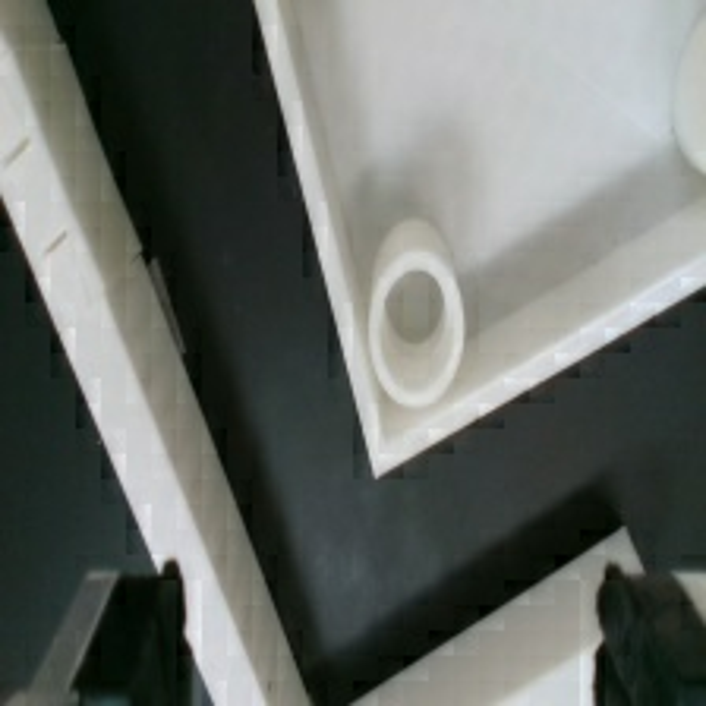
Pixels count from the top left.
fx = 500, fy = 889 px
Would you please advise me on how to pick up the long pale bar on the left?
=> Grip it gently across its narrow width and lift it slowly, keeping it level.
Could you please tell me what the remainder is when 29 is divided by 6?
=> The remainder is 5, since 6 times 4 is 24.
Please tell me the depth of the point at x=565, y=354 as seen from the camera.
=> Maybe 0.174 m.
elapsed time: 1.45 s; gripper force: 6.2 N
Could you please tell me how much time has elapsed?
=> 1.45 s
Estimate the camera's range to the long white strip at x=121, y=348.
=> Somewhere near 0.185 m.
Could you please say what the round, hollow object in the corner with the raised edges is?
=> It looks like a short white tube or cylindrical post with an open top.
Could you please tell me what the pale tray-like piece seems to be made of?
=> Probably white plastic
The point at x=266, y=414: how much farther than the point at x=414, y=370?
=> Just about 0.028 m.
